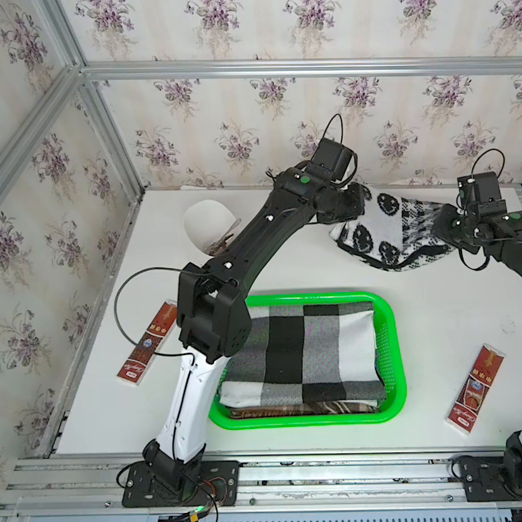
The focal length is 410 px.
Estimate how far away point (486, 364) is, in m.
0.88
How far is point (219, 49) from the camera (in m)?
0.96
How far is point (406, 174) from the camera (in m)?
1.24
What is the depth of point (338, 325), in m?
0.89
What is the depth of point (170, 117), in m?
1.09
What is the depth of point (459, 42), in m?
0.95
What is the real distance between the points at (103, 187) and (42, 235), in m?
0.26
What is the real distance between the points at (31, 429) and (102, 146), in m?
0.67
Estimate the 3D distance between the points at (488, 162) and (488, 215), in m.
0.63
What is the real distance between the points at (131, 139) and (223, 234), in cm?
41.4
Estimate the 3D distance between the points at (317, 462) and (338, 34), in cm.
89.2
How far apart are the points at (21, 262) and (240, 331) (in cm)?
52.3
